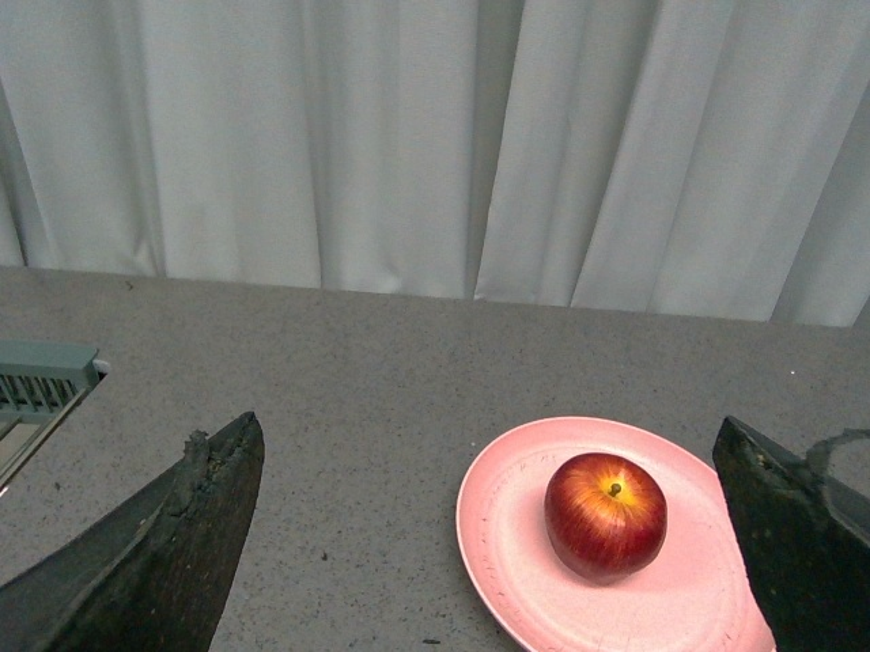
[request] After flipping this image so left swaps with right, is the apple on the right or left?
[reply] left
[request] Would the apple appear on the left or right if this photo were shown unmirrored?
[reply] right
